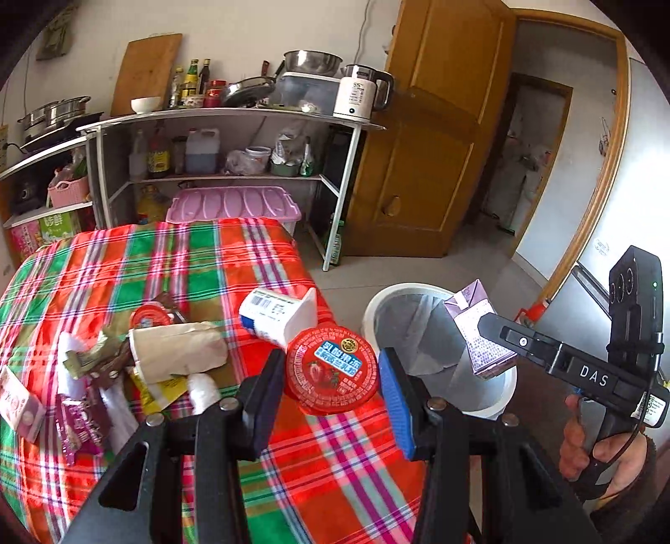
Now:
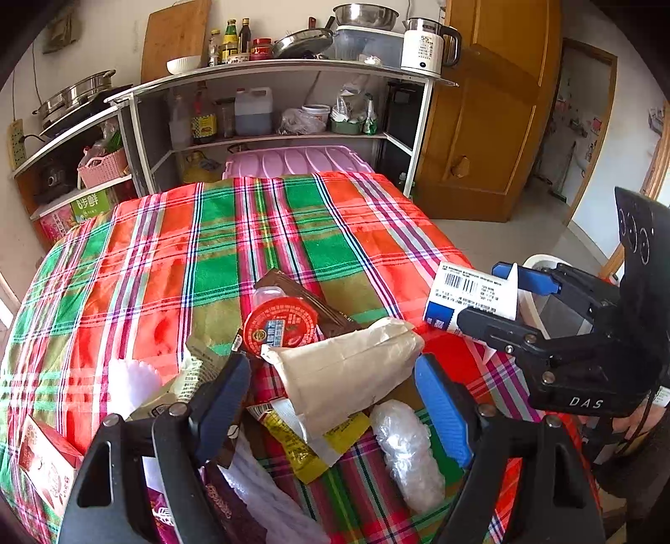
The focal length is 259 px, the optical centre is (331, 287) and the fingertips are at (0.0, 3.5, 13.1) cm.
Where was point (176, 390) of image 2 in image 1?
[91, 351]
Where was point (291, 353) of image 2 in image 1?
[139, 330]
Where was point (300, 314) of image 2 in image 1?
[161, 316]
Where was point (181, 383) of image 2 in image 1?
[95, 348]
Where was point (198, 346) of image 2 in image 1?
[107, 331]
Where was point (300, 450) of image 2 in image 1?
[145, 392]
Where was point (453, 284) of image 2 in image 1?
[255, 302]
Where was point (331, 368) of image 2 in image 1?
[155, 340]
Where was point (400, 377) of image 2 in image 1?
[209, 359]
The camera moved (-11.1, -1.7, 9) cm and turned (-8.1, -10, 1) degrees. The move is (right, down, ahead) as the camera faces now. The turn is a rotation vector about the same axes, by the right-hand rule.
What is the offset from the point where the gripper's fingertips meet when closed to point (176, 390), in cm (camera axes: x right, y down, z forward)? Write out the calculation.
Same point in image 1: (91, 351)
Lens distortion: too large to triangulate
Estimated depth ≈ 11.3 cm
Right of the camera ≈ -8.4 cm
Down from the camera ≈ 5.5 cm
Offset = (right, down, depth) − fingertips = (-8.4, 5.5, 11.3) − (0.0, 3.5, 13.1) = (-8.4, 2.0, -1.8) cm
Is that point where the fingertips would close? no
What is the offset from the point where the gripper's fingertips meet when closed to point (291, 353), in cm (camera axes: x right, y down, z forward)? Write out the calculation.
Same point in image 1: (139, 330)
Lens distortion: too large to triangulate
Estimated depth ≈ 11.1 cm
Right of the camera = (x − centre x) × depth ÷ focal length = (291 − 331) × 11.1 ÷ 259 = -1.7 cm
Down from the camera = (y − centre y) × depth ÷ focal length = (353 − 287) × 11.1 ÷ 259 = 2.8 cm
Offset = (right, down, depth) − fingertips = (-1.7, 2.8, 11.1) − (0.0, 3.5, 13.1) = (-1.7, -0.7, -2.0) cm
Is that point where the fingertips would close? maybe
